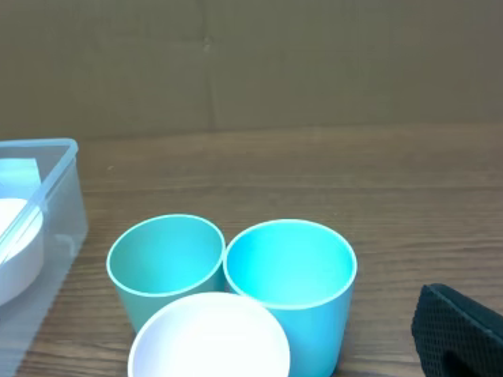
After an up-down flip of the picture, where would the teal cup seen at (291, 259) sit relative to the white cup seen at (210, 347): left or right?
Right.
Suppose I rotate this shot 90° counterclockwise to make it portrait. Will the white cup seen at (210, 347) sit higher or lower in the frame than the teal cup seen at (291, 259)?
Lower.
